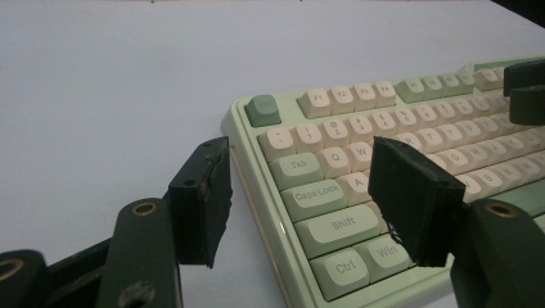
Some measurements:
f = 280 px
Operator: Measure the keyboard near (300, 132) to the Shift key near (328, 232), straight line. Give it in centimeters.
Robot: 6.1 cm.
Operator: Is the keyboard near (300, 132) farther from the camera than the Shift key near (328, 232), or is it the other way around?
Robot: The keyboard.
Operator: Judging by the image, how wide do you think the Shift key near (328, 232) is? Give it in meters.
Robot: 0.016 m.
